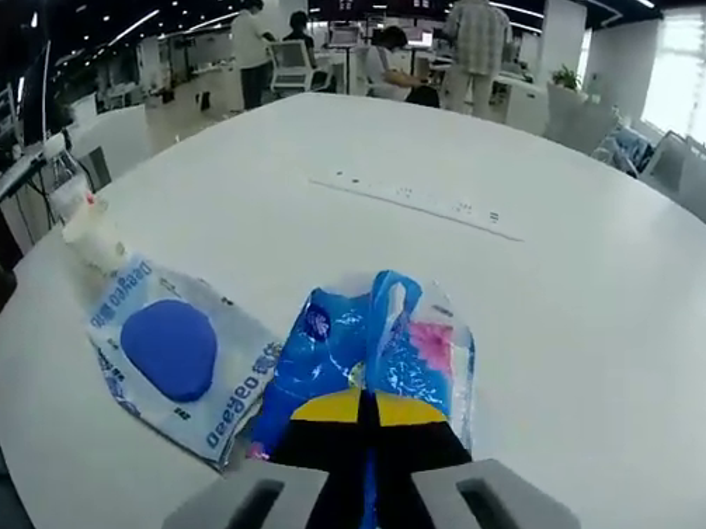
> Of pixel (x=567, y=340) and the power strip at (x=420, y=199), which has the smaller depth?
Closer: pixel (x=567, y=340)
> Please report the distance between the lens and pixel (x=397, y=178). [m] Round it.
Roughly 0.42m.
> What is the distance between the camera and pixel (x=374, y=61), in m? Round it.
2.11m, roughly.
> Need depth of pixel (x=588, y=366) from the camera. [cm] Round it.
Somewhere near 19cm.
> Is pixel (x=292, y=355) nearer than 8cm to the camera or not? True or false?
false
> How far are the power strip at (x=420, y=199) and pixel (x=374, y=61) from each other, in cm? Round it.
Best guess: 241cm.
